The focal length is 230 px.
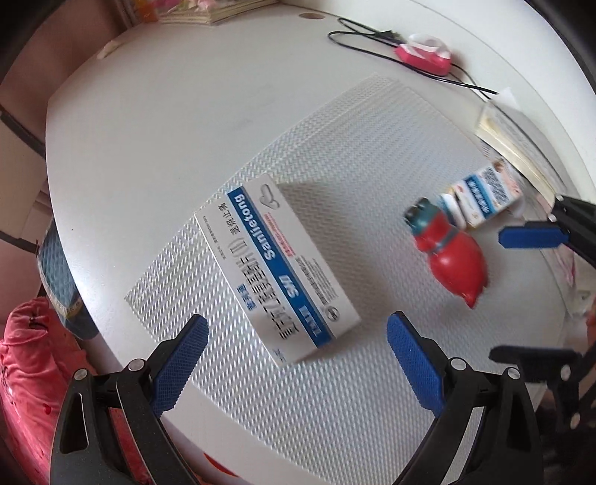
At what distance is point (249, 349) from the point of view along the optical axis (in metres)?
0.136

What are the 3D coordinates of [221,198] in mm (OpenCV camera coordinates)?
(-46, -36, 135)

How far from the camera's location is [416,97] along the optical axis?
0.188m

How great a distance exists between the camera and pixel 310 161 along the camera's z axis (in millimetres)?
163

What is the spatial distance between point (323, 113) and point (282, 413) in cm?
24.0

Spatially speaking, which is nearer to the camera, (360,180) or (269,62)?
(360,180)

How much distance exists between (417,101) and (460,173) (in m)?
0.098

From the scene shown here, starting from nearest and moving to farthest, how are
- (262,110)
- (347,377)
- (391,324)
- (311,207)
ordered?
(391,324) → (347,377) → (311,207) → (262,110)

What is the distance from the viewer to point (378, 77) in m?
0.193

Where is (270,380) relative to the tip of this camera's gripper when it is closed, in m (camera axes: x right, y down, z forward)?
(-0.016, 0.045, 0.002)

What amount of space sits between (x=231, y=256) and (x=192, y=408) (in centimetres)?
11.6

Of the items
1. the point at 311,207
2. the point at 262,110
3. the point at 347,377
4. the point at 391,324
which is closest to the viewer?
the point at 391,324

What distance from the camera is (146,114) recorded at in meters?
0.179

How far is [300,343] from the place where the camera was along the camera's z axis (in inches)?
4.75

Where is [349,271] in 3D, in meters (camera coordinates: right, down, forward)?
(0.035, 0.010, 0.147)

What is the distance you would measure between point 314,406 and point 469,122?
1.134 feet

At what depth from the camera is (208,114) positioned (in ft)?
0.578

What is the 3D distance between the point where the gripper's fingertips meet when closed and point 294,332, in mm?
11

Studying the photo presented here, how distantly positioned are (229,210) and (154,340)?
0.109 m

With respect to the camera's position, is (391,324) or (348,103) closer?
(391,324)

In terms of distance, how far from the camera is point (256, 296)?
0.125 metres

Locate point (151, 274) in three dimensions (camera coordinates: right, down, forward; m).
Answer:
(-0.107, 0.013, 0.145)

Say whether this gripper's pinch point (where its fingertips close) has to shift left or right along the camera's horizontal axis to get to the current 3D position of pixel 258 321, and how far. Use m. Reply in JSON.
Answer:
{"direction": "left", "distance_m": 0.020}

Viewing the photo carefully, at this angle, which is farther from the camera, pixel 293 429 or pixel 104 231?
pixel 104 231

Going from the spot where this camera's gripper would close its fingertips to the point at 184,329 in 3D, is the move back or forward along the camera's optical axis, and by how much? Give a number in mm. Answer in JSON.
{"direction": "back", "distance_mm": 38}

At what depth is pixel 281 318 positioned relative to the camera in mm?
123

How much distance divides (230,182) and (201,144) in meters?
0.052
